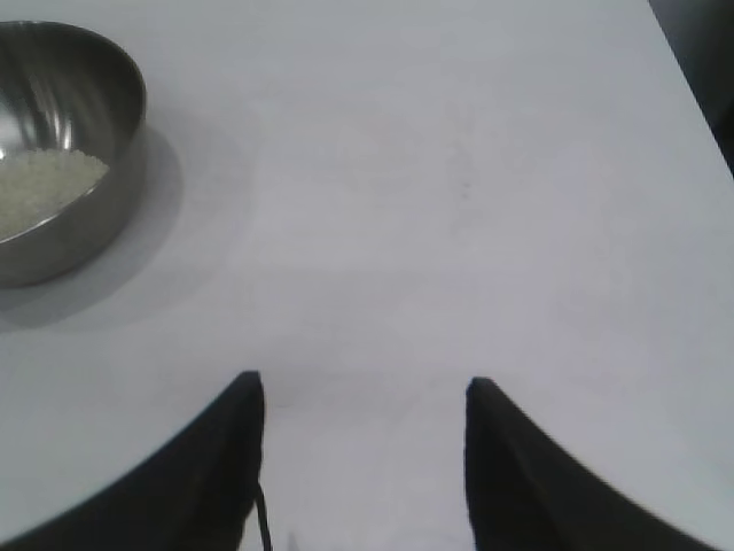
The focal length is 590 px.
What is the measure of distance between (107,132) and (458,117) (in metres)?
0.265

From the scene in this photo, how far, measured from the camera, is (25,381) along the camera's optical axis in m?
0.346

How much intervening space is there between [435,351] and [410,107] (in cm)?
21.6

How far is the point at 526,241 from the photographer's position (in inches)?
15.31

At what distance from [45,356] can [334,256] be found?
0.184 meters

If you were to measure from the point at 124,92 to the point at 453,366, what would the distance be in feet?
0.964

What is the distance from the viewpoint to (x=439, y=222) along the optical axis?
402mm

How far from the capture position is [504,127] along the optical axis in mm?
451

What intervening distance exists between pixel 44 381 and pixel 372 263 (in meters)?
0.207

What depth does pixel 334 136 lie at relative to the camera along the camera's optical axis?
45.5 centimetres

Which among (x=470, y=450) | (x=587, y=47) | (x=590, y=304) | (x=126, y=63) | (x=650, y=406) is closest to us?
(x=470, y=450)

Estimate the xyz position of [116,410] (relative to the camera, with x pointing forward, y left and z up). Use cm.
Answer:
(33.4, 14.3, -8.3)

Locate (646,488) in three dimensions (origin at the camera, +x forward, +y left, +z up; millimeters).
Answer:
(299, -139, -113)

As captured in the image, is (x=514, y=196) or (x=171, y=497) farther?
(x=514, y=196)

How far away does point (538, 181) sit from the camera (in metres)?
0.418

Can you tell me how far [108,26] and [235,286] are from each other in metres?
0.329

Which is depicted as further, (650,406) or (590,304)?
(590,304)

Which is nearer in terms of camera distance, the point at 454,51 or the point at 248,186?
the point at 248,186

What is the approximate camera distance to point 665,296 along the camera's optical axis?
0.361 meters

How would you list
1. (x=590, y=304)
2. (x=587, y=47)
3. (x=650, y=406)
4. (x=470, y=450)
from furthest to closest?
(x=587, y=47) > (x=590, y=304) > (x=650, y=406) > (x=470, y=450)

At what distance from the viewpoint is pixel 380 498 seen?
11.83 inches

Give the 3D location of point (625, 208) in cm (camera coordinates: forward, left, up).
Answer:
(40.1, -17.2, 3.7)

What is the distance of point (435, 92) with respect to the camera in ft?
1.570
